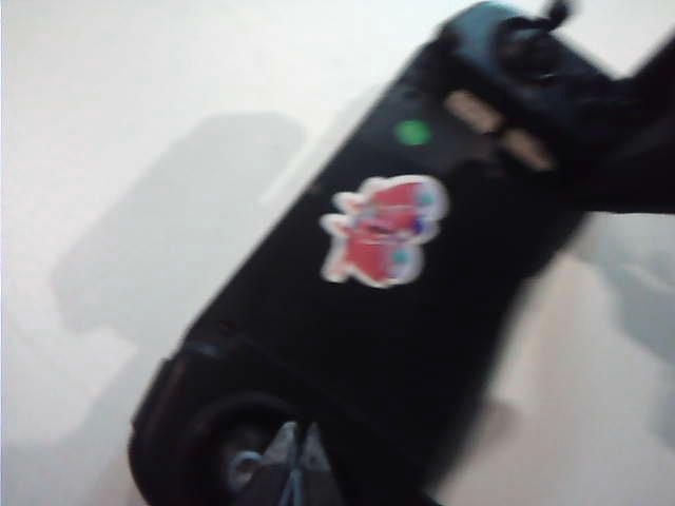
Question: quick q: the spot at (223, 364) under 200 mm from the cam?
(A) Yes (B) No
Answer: (A)

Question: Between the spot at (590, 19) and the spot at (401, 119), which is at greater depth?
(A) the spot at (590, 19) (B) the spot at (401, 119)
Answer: (A)

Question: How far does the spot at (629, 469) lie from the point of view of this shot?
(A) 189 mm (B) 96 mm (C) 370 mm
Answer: (A)

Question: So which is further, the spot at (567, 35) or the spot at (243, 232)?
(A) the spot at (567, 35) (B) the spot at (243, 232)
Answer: (A)

